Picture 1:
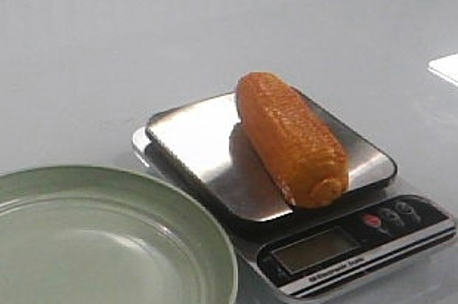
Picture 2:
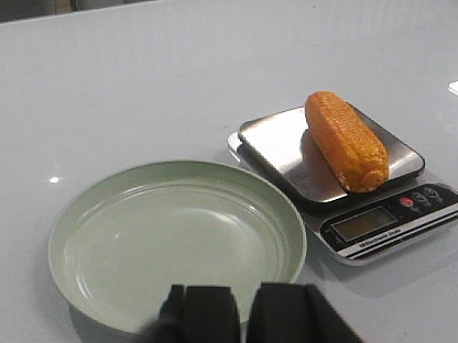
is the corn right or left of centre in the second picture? right
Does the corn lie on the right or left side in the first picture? right
